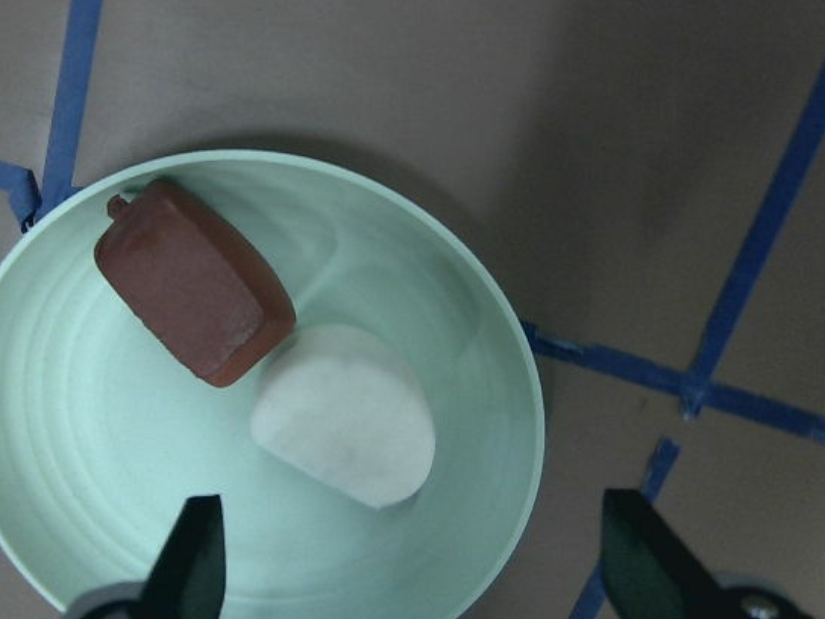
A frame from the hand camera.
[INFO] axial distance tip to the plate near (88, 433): 0.089 metres
